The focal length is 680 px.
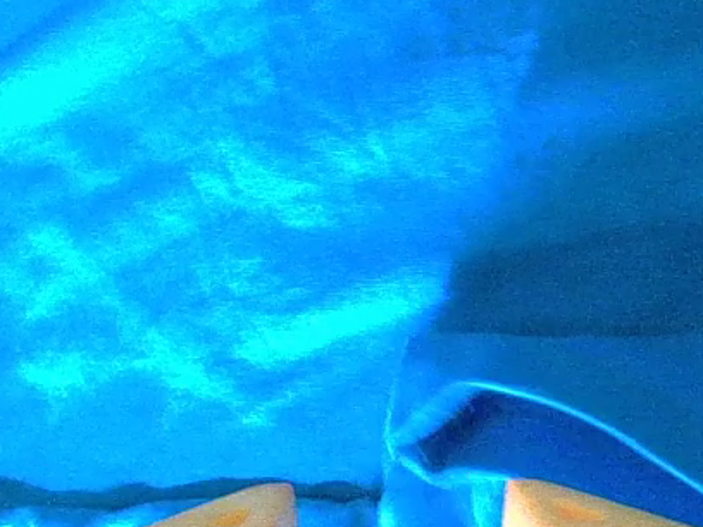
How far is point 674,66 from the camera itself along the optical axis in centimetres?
12.9

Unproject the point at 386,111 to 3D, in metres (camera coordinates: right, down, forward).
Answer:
(0.008, -0.036, 0.157)

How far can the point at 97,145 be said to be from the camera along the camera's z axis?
19.7 centimetres

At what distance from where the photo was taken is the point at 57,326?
0.729 feet

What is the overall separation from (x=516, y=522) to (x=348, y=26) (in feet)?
0.381

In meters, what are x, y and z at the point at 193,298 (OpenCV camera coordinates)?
(-0.045, 0.010, 0.195)

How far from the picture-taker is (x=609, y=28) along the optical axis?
5.23 inches

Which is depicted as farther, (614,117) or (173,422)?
(173,422)

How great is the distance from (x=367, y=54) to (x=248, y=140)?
4.0cm

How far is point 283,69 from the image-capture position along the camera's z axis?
0.167m

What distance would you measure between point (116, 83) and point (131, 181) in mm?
27

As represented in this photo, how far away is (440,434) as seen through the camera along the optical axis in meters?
0.136

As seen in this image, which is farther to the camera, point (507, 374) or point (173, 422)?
point (173, 422)

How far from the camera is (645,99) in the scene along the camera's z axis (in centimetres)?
13.3

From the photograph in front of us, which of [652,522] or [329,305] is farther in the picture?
[329,305]

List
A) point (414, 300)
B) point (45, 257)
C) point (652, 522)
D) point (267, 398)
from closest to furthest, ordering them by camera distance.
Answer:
point (652, 522), point (414, 300), point (267, 398), point (45, 257)

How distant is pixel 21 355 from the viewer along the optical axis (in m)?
0.233

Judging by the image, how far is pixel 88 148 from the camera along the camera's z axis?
0.654ft

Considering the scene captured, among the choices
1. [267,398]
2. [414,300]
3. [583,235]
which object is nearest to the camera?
[583,235]

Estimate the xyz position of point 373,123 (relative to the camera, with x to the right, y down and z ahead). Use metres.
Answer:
(0.005, -0.033, 0.160)

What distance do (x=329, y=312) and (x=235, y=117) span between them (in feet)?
0.184

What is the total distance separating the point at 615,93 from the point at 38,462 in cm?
22.1

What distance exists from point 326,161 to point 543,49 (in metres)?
0.058
